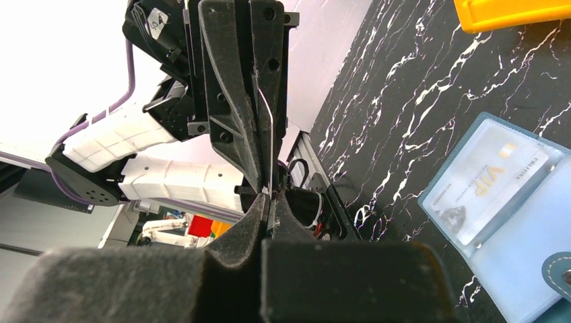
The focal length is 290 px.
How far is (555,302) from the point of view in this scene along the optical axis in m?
0.152

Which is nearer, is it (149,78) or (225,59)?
(225,59)

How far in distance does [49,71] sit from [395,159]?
2.354 feet

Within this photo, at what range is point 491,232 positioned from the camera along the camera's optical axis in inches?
8.21

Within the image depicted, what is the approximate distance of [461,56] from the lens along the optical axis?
31.3 cm

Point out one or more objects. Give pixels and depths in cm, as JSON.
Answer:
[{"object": "holder", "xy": [518, 242], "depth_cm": 18.7}, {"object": "silver-grey VIP card", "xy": [484, 188], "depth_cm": 22.5}]

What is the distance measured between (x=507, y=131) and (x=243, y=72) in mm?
202

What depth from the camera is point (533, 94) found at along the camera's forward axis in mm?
224

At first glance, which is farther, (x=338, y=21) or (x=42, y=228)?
(x=42, y=228)

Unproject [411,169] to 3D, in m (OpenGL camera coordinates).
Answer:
(0.141, -0.006, -0.327)

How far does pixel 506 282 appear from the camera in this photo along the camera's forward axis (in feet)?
0.606

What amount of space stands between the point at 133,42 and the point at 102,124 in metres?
0.150

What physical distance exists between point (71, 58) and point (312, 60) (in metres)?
0.526

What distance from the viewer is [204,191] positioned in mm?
450

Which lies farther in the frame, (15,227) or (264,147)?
(15,227)

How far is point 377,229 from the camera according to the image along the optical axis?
352mm

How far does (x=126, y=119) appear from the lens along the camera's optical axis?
34.2cm

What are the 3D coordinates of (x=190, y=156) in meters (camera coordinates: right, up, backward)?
(-0.244, 0.021, -0.747)
